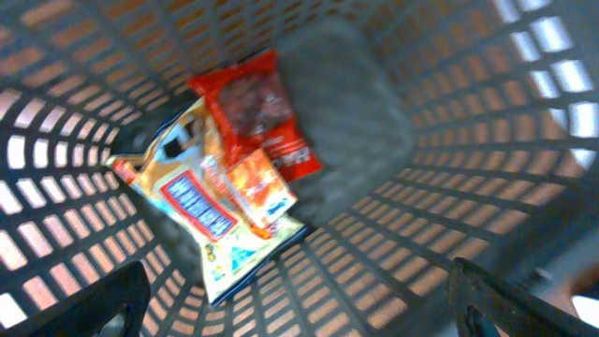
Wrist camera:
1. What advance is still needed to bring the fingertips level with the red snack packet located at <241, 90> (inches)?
11.1
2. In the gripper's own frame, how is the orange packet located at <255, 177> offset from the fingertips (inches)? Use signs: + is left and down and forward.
(1.9, 3.1, 8.6)
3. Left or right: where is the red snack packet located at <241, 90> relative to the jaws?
left
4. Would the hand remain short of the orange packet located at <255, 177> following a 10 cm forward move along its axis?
yes
